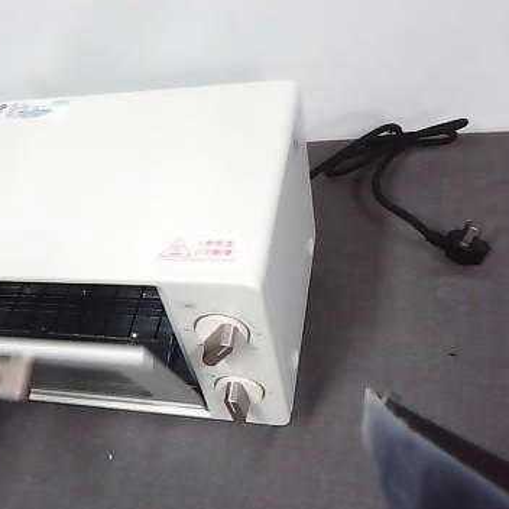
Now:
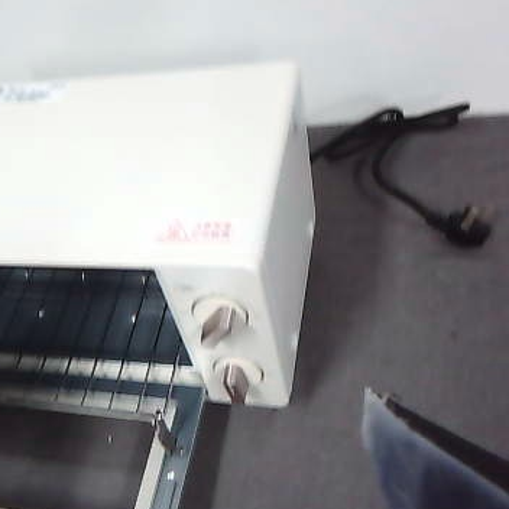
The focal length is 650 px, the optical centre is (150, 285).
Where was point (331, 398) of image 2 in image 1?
[332, 416]
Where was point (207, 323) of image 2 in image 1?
[209, 340]
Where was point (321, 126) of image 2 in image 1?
[321, 141]
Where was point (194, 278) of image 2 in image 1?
[196, 295]
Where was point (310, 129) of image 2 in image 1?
[310, 145]
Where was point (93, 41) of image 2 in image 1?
[95, 57]
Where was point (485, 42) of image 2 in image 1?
[484, 62]
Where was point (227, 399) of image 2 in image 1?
[228, 417]
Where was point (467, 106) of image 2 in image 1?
[465, 122]
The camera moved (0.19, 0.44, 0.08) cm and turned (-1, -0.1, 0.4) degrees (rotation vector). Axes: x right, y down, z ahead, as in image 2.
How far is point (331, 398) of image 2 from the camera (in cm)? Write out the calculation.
Same point in image 1: (332, 416)
Lens distortion: small
With the camera's turn undone = (332, 416) rotated by (1, 0.1, -0.4) degrees = (333, 403)
Disparity in y = 403 - 398 = 5 px, too small to triangulate
Estimated depth ≈ 53.4 cm
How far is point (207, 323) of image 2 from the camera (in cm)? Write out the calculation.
Same point in image 1: (209, 340)
Lens distortion: small
With the camera's turn undone = (209, 340) rotated by (1, 0.1, -0.4) degrees = (210, 328)
Disparity in y = 328 - 323 = 5 px, too small to triangulate
Estimated depth ≈ 42.7 cm
